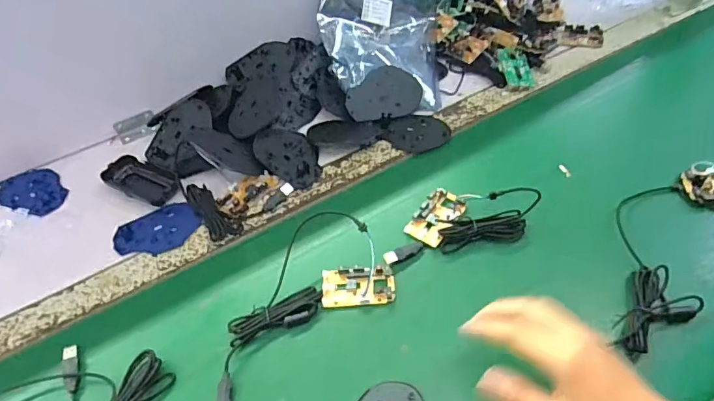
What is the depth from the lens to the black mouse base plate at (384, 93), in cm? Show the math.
Edge pixels: (346, 94), (422, 94)
True span across the line of sight ≈ 11.2 cm
Apparent span = 422 - 346 = 76 px
Focal length ≈ 460 px
Depth = focal length · true span / apparent span = 460 · 11.2 / 76 = 67.8 cm
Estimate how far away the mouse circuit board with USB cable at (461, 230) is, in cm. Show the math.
Edge pixels: (383, 258), (540, 193)
True span across the line of sight ≈ 20.1 cm
Apparent span = √((540 - 383)² + (258 - 193)²) = 170 px
Depth = focal length · true span / apparent span = 460 · 20.1 / 170 = 54.4 cm
